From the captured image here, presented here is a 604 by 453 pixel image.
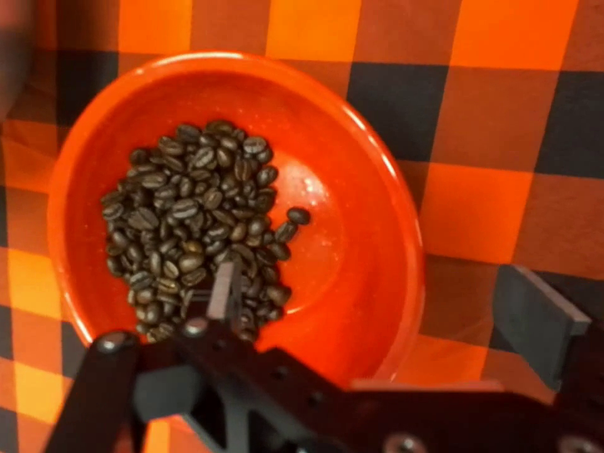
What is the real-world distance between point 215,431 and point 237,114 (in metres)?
0.152

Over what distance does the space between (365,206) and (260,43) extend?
0.302 ft

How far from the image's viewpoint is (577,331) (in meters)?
0.126

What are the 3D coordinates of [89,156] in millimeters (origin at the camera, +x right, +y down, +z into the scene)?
(-96, -31, 203)

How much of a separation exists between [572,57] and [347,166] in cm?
9.6

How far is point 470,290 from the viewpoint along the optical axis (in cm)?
21.7

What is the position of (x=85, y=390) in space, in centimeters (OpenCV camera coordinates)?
(-4.2, 3.2, 8.9)

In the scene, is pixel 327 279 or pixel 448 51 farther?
pixel 327 279

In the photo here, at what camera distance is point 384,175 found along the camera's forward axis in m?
0.176

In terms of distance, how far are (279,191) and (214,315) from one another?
11.8 cm

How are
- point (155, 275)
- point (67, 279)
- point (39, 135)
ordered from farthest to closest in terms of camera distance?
1. point (39, 135)
2. point (155, 275)
3. point (67, 279)

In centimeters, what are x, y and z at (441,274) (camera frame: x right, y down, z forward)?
(6.5, 2.2, 21.9)

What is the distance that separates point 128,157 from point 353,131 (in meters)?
0.119

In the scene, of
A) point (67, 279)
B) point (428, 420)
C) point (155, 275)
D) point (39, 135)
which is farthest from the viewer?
point (39, 135)

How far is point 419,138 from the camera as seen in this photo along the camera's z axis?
8.19 inches

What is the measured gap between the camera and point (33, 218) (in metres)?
0.279

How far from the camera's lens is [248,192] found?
230mm

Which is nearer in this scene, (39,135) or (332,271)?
(332,271)

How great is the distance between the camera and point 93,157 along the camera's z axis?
8.15 inches

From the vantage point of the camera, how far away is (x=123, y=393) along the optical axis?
0.088m

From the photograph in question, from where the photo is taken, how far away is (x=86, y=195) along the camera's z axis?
8.53 inches

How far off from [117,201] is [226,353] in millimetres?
156

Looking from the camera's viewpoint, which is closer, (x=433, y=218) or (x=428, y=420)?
(x=428, y=420)
